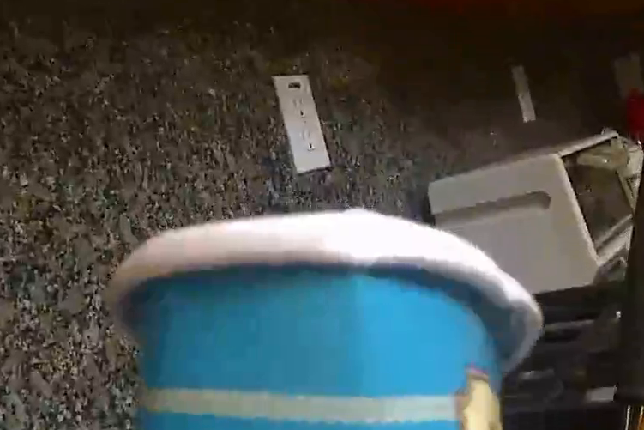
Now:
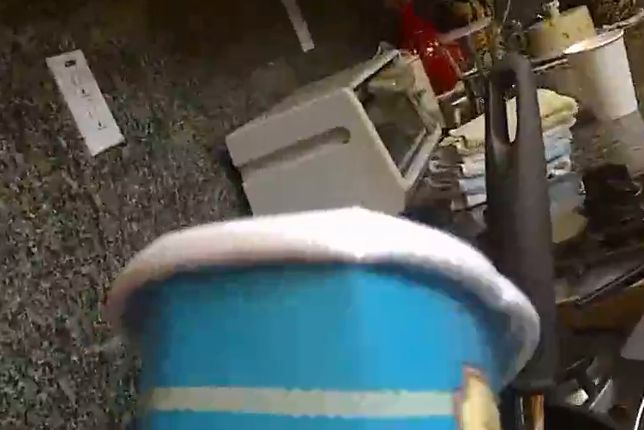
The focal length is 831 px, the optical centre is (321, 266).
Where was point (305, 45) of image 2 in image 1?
[527, 117]
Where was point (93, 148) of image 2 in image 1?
[300, 167]
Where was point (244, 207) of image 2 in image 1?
hidden
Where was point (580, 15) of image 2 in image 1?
out of view
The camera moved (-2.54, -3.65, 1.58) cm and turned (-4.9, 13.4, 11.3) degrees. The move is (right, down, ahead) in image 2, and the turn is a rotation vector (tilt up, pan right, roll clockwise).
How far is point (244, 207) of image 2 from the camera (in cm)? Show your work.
Same point in image 1: hidden, so can't triangulate
Depth by eye ≈ 117.3 cm
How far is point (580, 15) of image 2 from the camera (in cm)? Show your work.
Same point in image 1: out of view, so can't triangulate
Depth by eye ≈ 181.5 cm
